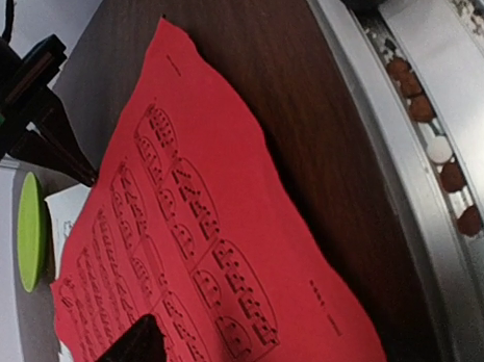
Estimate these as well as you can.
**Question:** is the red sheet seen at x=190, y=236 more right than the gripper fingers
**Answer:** no

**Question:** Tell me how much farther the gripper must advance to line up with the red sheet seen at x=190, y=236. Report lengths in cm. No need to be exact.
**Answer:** 6cm

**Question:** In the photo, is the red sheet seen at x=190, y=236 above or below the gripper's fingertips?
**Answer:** above

